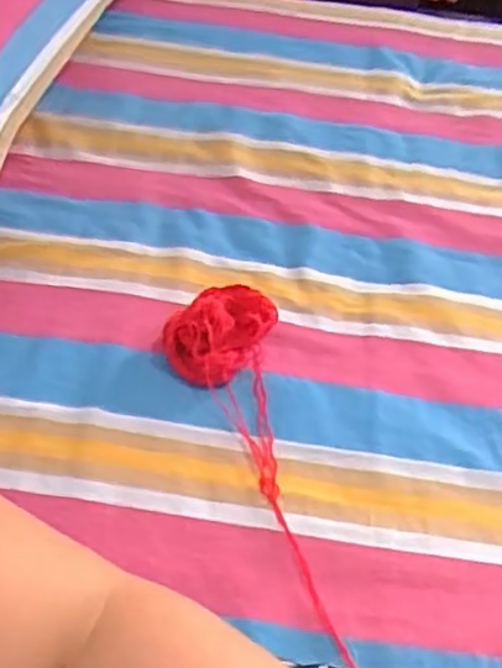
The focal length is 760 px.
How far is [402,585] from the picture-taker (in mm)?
527

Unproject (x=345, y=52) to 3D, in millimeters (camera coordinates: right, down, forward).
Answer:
(134, -400, 1051)

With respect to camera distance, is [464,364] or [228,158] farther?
[228,158]

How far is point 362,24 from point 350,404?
27.82 inches

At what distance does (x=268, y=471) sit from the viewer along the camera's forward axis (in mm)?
574

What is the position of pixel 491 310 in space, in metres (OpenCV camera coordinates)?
(0.229, -0.022, 0.710)

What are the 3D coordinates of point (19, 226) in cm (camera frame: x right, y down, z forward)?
(-23.1, -10.8, 76.0)

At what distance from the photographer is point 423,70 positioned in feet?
3.221

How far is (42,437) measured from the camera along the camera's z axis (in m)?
0.578

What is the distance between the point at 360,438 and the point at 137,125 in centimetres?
52.2

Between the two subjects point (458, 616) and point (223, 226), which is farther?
point (223, 226)

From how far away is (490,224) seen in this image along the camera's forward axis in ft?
2.652

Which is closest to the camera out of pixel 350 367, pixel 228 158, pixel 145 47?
pixel 350 367

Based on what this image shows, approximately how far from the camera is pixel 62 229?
767 mm

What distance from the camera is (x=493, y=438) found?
2.000 feet

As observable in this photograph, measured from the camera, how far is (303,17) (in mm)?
1106

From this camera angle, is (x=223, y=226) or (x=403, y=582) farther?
(x=223, y=226)

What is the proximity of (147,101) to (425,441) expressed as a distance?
54.3 cm

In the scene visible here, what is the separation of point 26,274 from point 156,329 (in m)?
0.141

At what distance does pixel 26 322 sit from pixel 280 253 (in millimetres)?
248

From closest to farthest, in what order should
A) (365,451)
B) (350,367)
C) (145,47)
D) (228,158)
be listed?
(365,451) → (350,367) → (228,158) → (145,47)

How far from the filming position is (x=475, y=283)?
0.744 metres

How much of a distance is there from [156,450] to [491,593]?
263 mm
